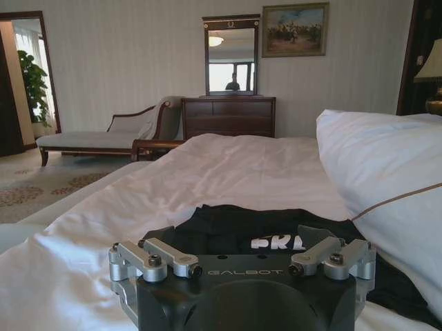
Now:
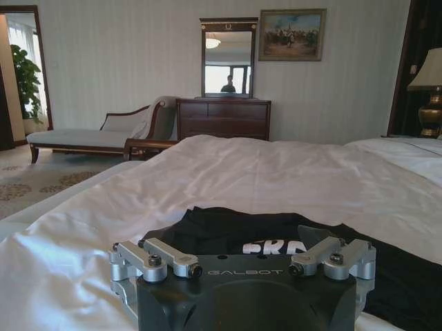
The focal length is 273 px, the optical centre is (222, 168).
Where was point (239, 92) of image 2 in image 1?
[244, 89]
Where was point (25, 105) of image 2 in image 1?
[34, 110]
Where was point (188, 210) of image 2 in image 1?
[197, 208]
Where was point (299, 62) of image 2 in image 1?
[303, 57]
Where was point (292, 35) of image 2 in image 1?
[295, 30]
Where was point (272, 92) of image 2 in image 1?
[276, 88]
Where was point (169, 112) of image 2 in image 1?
[174, 112]
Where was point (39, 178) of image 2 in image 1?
[49, 181]
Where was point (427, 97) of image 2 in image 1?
[434, 88]
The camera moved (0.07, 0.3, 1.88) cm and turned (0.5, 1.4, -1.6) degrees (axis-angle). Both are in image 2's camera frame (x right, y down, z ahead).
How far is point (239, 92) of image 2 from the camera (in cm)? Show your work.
In image 1: (244, 89)
Lens distortion: small
Corrected for the turn = (244, 89) rotated by (-0.5, -1.4, 1.6) degrees = (239, 92)
Shift in x = 239 - 239 = 0 px, too small to triangulate
Depth ≈ 360.4 cm
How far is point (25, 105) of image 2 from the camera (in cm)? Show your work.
In image 1: (34, 110)
Lens distortion: small
Corrected for the turn = (34, 110) rotated by (-0.5, -1.4, 1.6) degrees = (26, 106)
Shift in x = 26 - 25 = 1 px, too small to triangulate
Depth ≈ 470.6 cm
